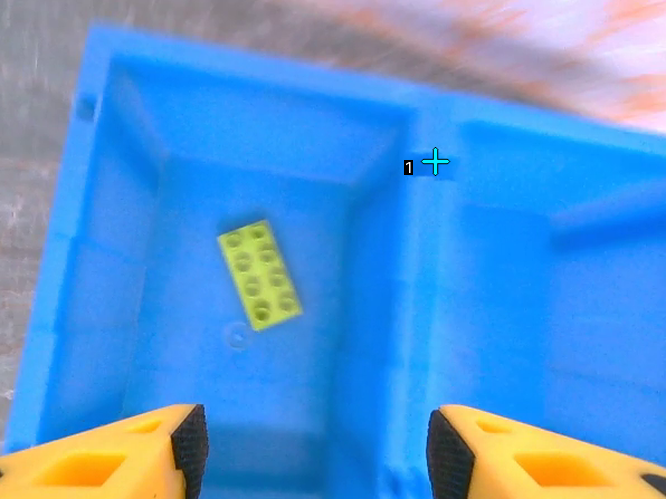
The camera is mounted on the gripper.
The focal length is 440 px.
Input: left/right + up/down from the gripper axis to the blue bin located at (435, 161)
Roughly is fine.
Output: 5 centimeters to the right and 3 centimeters up
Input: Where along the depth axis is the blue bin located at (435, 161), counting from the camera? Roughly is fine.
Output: 20 centimeters
